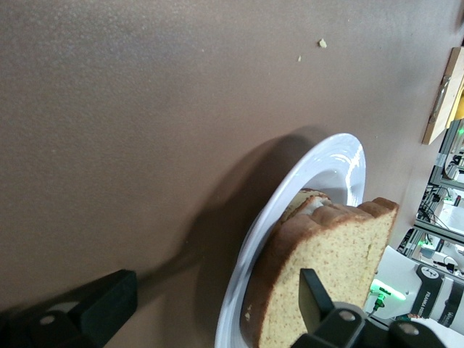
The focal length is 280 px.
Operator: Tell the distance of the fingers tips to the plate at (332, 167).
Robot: 0.127 meters.
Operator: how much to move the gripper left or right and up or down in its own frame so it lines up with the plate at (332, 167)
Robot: Right by 0.088 meters; up by 0.065 meters.
